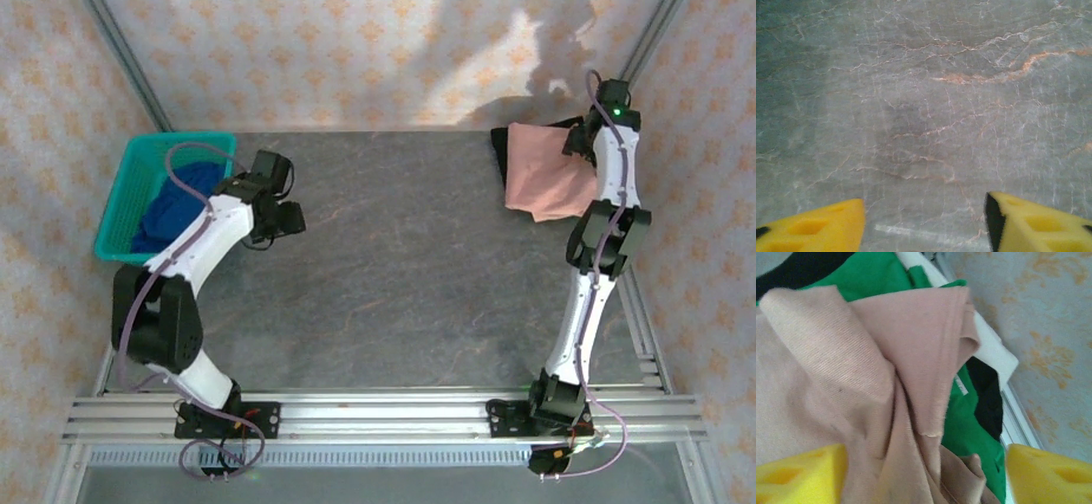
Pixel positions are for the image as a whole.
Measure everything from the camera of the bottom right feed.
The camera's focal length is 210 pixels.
1. Say whether the bright green t-shirt located at (972, 430) is less than 5 cm from the pincer tips. True or false?
False.
